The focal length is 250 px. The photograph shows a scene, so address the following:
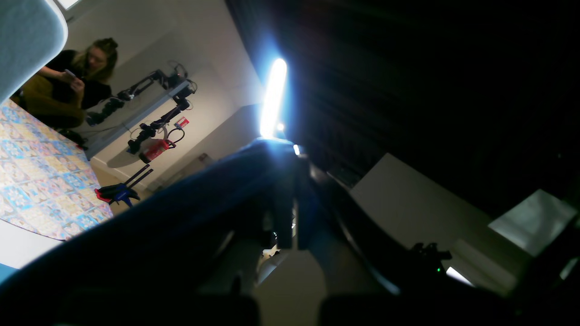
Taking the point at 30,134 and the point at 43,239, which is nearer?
the point at 43,239

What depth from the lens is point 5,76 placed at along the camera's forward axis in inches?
17.35

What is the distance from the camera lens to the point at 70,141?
1.205 metres

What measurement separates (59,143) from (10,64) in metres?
0.864

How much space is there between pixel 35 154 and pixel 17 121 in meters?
0.192

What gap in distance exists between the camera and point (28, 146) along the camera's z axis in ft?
2.931

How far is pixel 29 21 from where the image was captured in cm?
42.1

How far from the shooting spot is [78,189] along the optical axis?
3.160 feet

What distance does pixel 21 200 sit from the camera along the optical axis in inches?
27.06

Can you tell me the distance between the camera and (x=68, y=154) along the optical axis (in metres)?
1.107

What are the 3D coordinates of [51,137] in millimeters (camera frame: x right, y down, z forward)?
(-1060, -113, 1087)

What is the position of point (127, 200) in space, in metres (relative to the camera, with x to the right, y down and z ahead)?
(-0.782, 0.179, 1.185)

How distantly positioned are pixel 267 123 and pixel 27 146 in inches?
34.53

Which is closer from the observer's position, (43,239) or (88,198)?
(43,239)

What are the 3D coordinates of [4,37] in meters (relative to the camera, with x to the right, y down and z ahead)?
(-0.491, -0.216, 0.413)

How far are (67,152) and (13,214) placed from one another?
0.589 m

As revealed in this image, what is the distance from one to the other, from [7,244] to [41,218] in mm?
159

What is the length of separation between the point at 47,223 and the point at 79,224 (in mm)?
117

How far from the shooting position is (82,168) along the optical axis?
111.1 centimetres

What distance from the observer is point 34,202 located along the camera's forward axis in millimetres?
725
